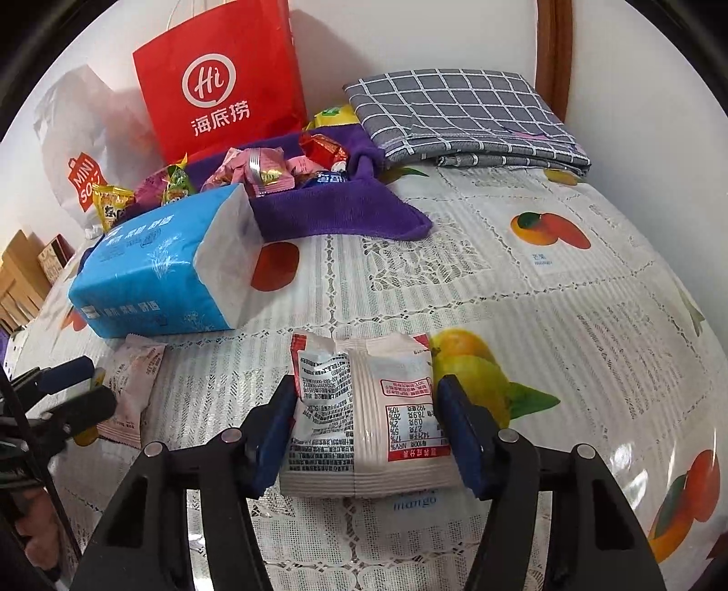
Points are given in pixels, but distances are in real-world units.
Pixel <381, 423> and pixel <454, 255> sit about 5.0 inches from each other.
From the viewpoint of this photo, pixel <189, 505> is 3.4 inches away.
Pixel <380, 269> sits 7.0 inches from the camera.
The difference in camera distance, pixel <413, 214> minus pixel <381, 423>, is 3.9 inches.
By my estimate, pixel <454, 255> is 7.1 inches from the camera.
